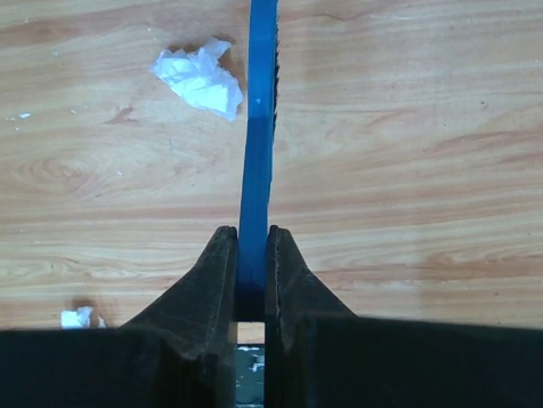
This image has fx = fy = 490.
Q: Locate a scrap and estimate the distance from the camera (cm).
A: (199, 80), 28.8 cm
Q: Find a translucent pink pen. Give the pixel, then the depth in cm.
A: I can't answer that: there isn't a translucent pink pen in the photo.
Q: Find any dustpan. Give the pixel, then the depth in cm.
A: I can't tell, because I don't see any dustpan.
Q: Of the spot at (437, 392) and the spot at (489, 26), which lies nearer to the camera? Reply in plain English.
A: That's the spot at (437, 392).
